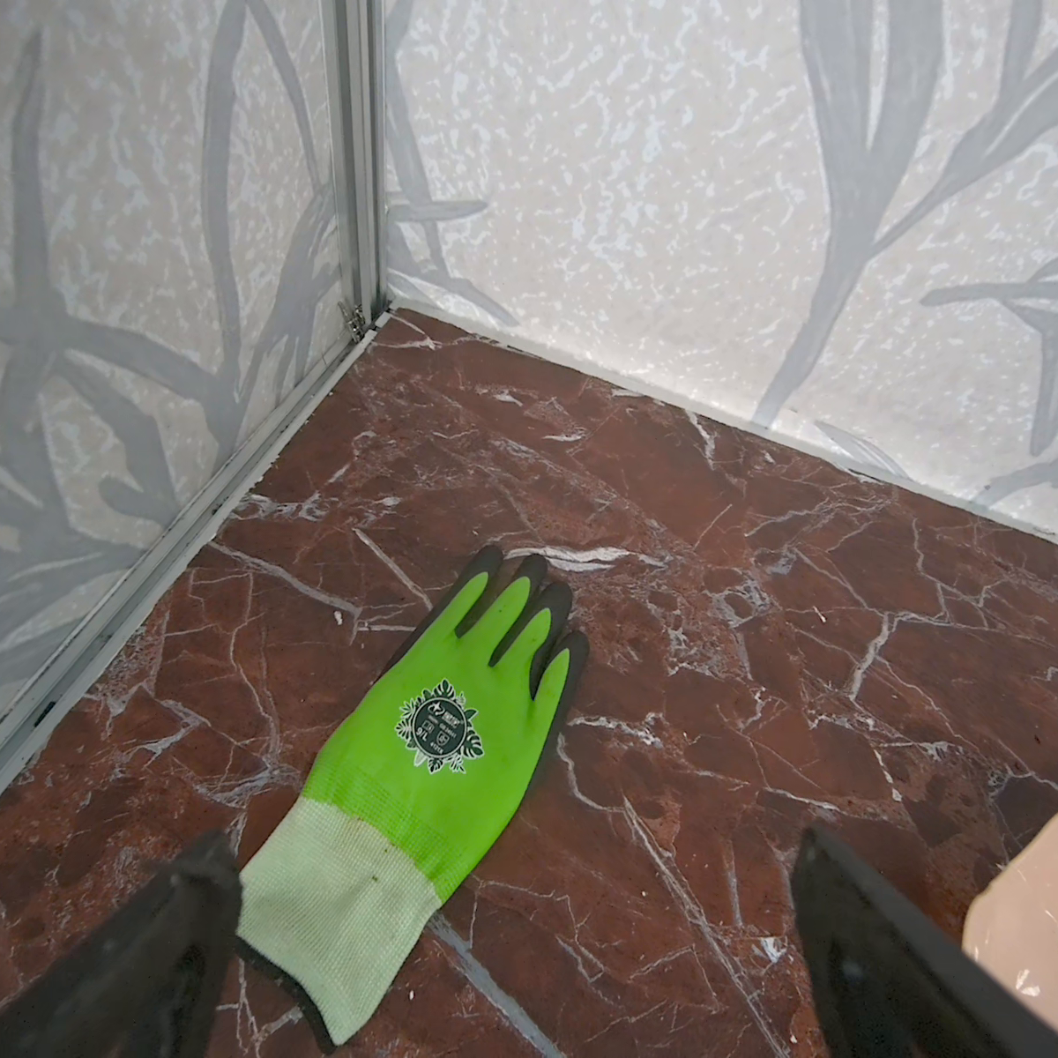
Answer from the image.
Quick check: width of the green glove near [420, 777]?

About 0.093 meters.

